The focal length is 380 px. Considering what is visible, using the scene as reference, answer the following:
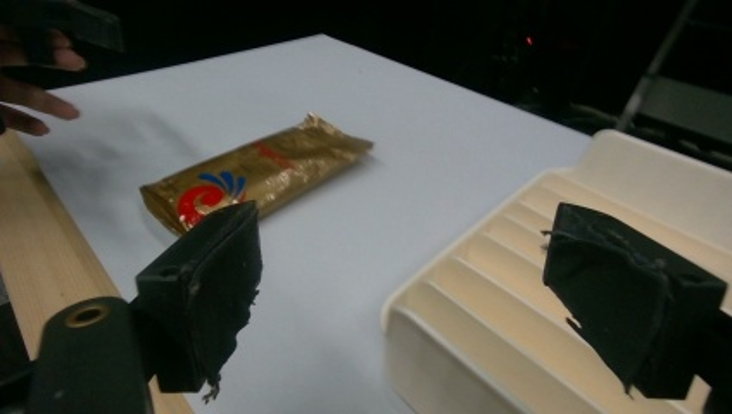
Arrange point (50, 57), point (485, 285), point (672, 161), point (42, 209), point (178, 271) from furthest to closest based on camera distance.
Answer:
point (42, 209)
point (50, 57)
point (672, 161)
point (485, 285)
point (178, 271)

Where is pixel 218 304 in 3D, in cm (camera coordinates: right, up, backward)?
(-2.9, -1.9, -7.4)

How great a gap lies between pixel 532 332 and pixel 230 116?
39.5 centimetres

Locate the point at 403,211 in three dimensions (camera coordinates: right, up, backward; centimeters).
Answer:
(3.4, -0.3, -33.2)

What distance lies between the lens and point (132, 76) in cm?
51.4

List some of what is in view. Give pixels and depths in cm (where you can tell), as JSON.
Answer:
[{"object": "tray", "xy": [503, 282]}, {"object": "packet", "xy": [251, 173], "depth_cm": 32.1}]

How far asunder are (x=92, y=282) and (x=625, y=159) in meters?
0.40

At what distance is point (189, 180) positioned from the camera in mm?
310

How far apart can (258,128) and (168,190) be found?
154 mm

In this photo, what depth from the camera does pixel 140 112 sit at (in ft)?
1.44

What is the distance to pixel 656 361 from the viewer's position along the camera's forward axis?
63mm

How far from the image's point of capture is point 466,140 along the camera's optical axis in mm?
436

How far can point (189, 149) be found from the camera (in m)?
0.39

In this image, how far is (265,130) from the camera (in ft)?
1.40

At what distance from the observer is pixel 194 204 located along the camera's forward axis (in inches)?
11.39

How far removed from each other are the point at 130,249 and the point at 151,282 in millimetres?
259

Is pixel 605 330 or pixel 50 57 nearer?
pixel 605 330

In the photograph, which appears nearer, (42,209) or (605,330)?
(605,330)
